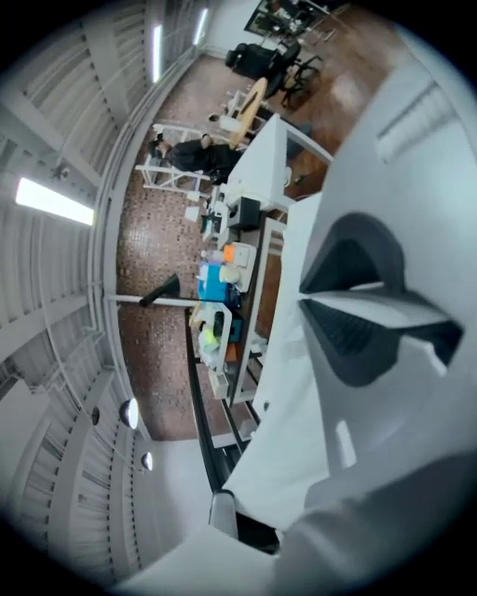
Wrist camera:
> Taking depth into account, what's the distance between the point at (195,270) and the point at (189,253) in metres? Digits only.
0.34
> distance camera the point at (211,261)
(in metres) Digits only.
0.94
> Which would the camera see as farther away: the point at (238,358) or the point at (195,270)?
point at (195,270)
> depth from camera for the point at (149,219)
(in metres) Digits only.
2.17
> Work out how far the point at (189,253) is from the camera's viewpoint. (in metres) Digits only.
2.56
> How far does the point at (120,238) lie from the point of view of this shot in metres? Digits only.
2.09
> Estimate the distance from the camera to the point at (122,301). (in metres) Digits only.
2.37
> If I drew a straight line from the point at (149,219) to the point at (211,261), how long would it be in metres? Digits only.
2.19
